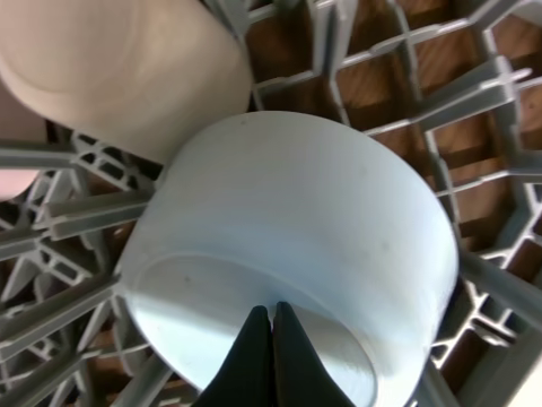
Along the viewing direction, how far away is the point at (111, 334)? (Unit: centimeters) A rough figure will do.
Estimated at 22 cm.
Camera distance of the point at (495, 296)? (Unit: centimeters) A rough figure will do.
About 14 cm from the camera.
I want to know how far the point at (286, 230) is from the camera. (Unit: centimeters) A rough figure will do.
10 cm from the camera.
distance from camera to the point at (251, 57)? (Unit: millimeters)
Looks like 195 mm.
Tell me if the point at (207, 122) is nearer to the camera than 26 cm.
yep
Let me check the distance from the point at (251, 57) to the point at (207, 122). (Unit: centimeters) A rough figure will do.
It's about 7 cm.
